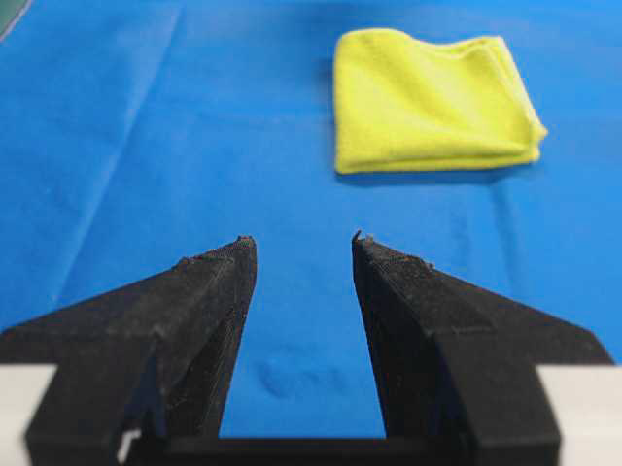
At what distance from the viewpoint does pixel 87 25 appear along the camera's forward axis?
23.49 inches

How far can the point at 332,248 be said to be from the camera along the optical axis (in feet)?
1.292

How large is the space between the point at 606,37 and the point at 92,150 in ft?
1.523

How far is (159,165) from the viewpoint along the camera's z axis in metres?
0.457

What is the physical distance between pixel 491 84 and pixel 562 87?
8.3cm

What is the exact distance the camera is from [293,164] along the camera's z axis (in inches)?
17.88

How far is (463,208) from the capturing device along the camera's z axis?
418mm

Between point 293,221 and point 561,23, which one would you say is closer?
point 293,221

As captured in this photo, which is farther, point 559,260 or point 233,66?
point 233,66

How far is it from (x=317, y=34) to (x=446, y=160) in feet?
0.675

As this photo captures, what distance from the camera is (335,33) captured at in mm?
574

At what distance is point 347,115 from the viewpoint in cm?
46.5

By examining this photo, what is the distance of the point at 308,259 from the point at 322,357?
74mm

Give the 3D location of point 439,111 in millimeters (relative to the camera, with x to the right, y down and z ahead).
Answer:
(104, -88, 459)

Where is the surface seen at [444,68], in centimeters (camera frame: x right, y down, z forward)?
(11.5, -12.8, 49.2)

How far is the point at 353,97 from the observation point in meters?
0.475

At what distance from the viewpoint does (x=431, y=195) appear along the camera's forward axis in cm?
42.8

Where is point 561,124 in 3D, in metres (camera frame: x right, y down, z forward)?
(0.204, -0.081, 0.480)

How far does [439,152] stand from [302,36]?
207 mm

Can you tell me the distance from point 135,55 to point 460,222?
1.090 ft
